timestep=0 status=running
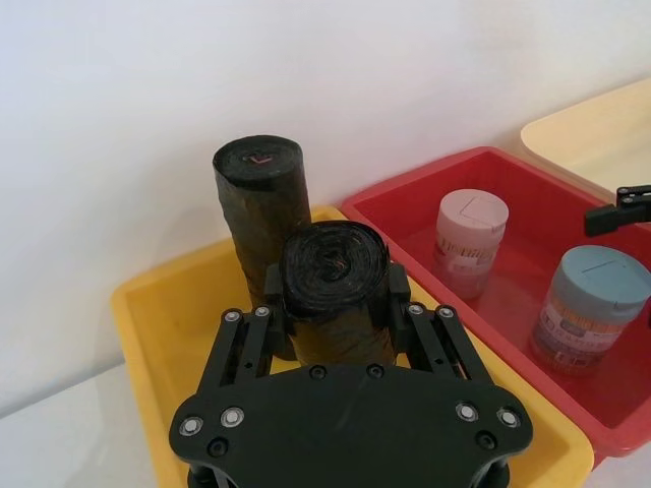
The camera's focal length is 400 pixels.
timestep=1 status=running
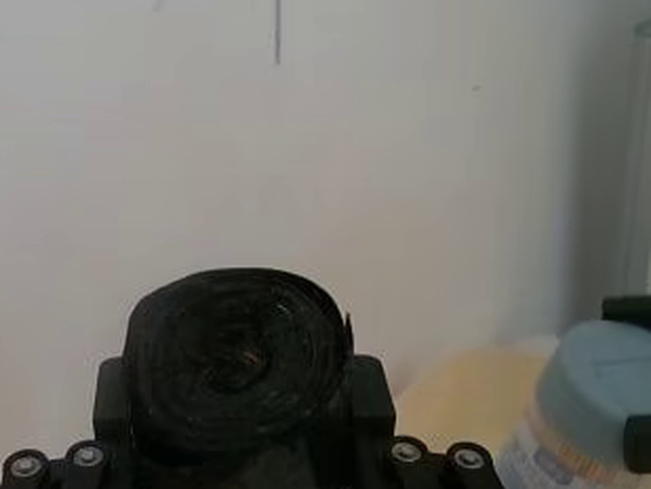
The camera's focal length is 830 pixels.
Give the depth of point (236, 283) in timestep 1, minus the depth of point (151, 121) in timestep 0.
-5.9 centimetres.

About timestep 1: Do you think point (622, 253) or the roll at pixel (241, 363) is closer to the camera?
The roll at pixel (241, 363).

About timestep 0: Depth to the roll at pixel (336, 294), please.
About 15.4 centimetres.

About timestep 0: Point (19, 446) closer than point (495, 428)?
No.

